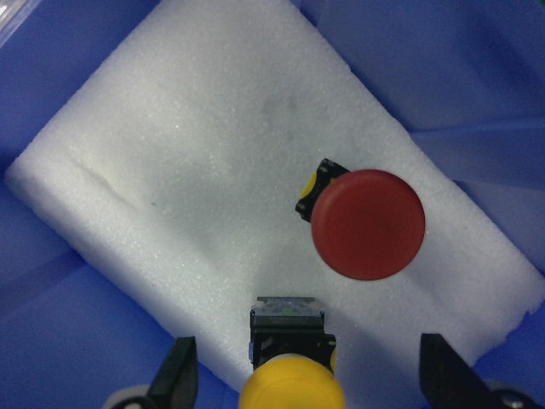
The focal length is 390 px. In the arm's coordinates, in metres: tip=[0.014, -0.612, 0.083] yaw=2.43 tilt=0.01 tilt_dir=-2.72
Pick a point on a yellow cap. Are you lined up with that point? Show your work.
Yellow cap: pixel (294, 383)
Where the gripper would land: (305, 347)
Error right in the image: about -0.006 m
Error up in the image: about -0.001 m
Image right, in the arm's axes = (cos(yaw), sin(yaw)) = (cos(2.43), sin(2.43)) = (-0.757, 0.653)
Image up, in the arm's axes = (-sin(yaw), cos(yaw)) = (-0.653, -0.757)
Move = error right * image right + error up * image up = -0.006 * (-0.757, 0.653) + (-0.001) * (-0.653, -0.757) = (0.005, -0.003) m
Target = tip + move = (0.014, -0.612) + (0.005, -0.003) = (0.019, -0.615) m
Length of the move = sqrt(0.005^2 + (-0.003)^2) = 0.006 m
Lined up (within 0.02 m)? 0.006 < 0.02, so yes
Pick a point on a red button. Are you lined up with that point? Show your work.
Red button: pixel (368, 221)
Where the gripper would land: (305, 347)
Error right in the image: about 0.020 m
Error up in the image: about 0.055 m
Image right, in the arm's axes = (cos(yaw), sin(yaw)) = (cos(2.43), sin(2.43)) = (-0.757, 0.653)
Image up, in the arm's axes = (-sin(yaw), cos(yaw)) = (-0.653, -0.757)
Move = error right * image right + error up * image up = 0.020 * (-0.757, 0.653) + 0.055 * (-0.653, -0.757) = (-0.051, -0.029) m
Target = tip + move = (0.014, -0.612) + (-0.051, -0.029) = (-0.037, -0.641) m
Length of the move = sqrt((-0.051)^2 + (-0.029)^2) = 0.059 m
Lined up (within 0.02 m)? 0.059 >= 0.02, so no
